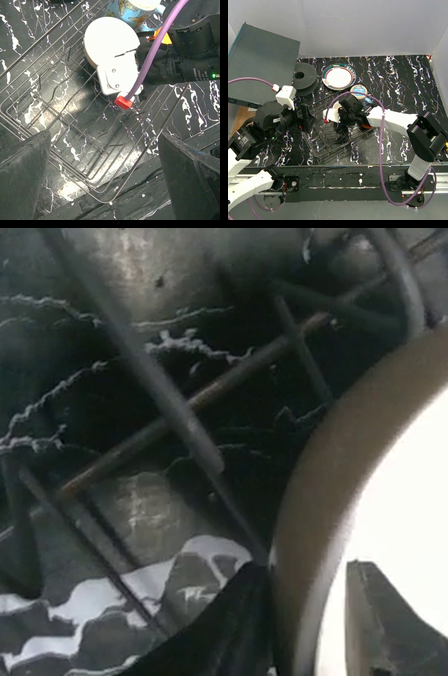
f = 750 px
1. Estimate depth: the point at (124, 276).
16.8 cm or so.
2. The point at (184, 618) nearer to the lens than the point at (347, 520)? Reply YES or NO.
NO.
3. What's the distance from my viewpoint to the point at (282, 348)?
Estimated at 18.3 cm.
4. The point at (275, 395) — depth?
18.5 cm, roughly.
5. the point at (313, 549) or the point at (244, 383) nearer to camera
I'd say the point at (313, 549).
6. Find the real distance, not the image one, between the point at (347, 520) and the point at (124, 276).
That's roughly 8.6 cm.
